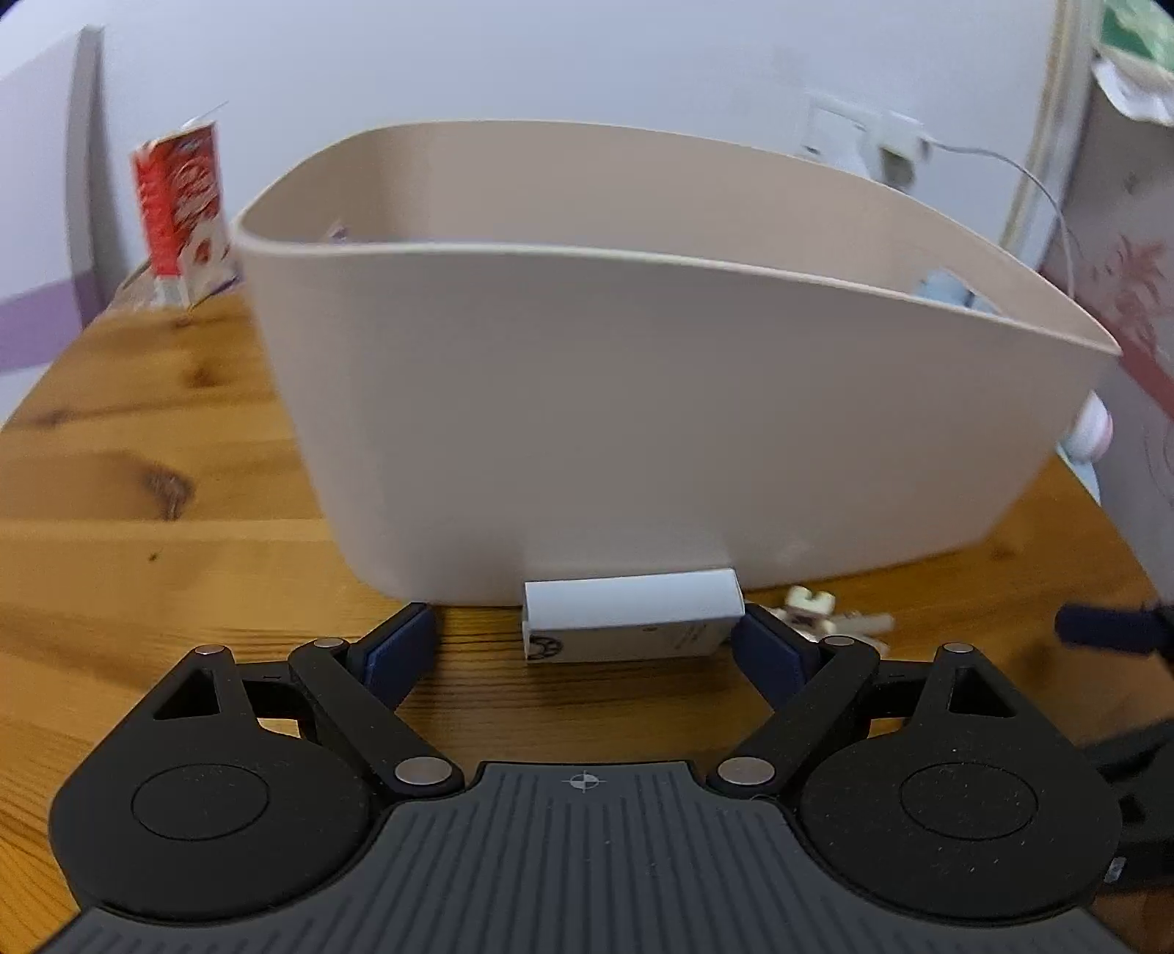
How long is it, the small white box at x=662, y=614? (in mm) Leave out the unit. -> 59
